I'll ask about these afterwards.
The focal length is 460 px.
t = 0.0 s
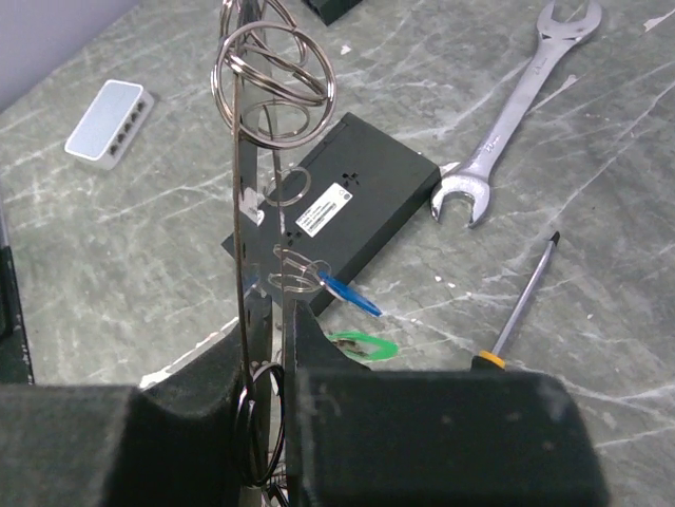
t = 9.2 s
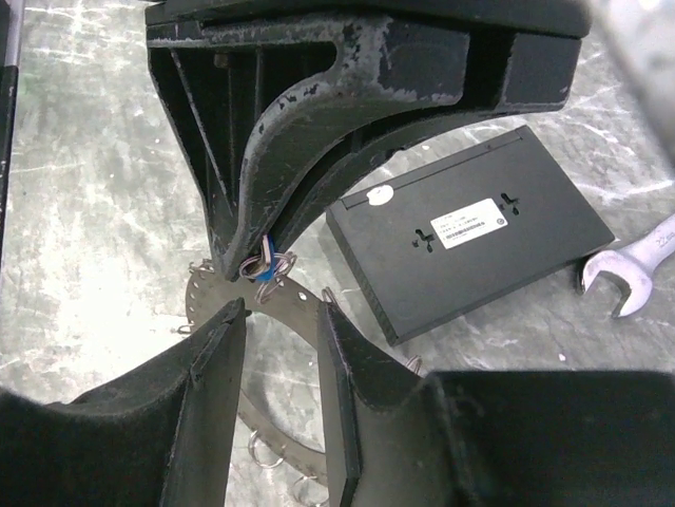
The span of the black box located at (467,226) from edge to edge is 10.0 centimetres.
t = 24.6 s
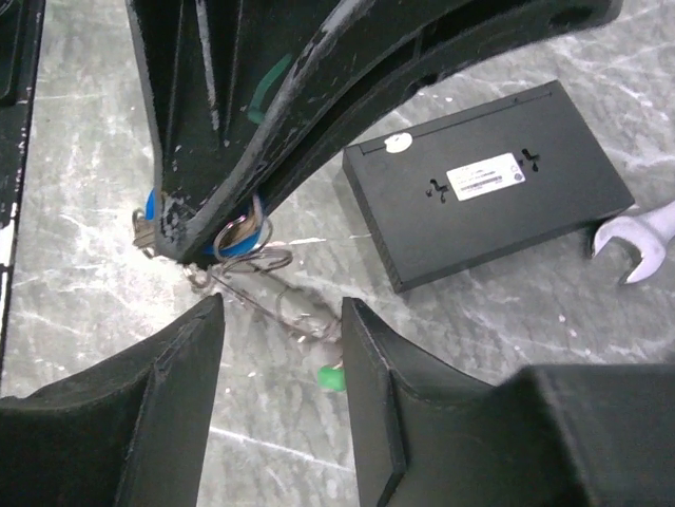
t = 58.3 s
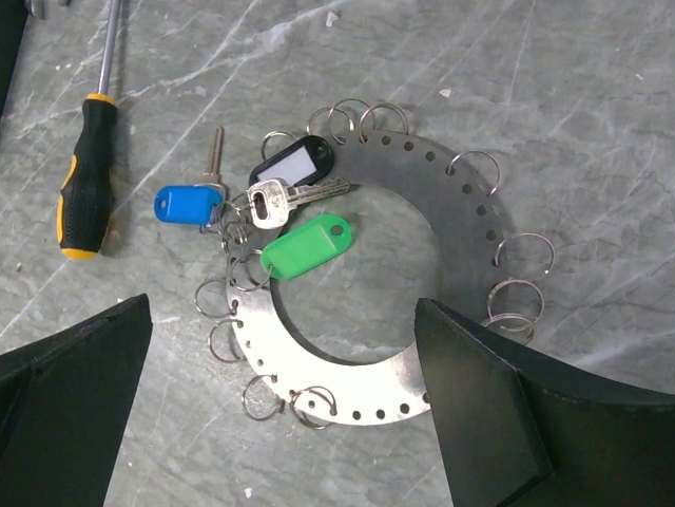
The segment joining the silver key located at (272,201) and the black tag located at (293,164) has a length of 2.2 centimetres.
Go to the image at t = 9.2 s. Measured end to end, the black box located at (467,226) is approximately 15.9 centimetres.
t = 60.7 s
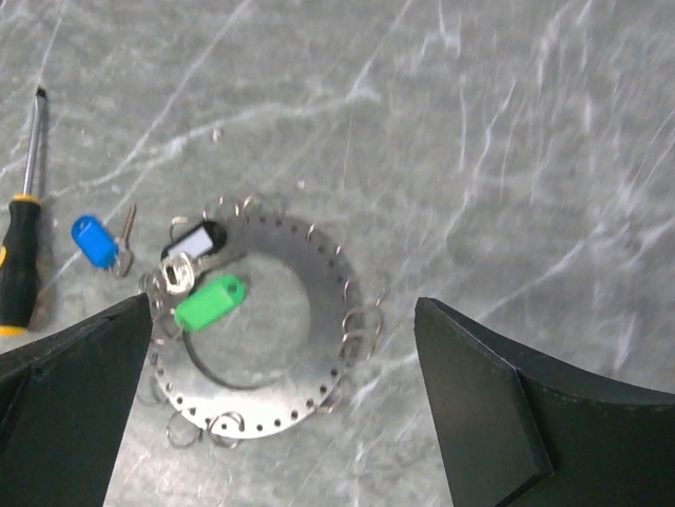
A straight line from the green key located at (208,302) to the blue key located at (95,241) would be 10.3 centimetres long.
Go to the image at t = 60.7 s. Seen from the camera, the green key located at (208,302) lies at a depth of 29.3 centimetres.
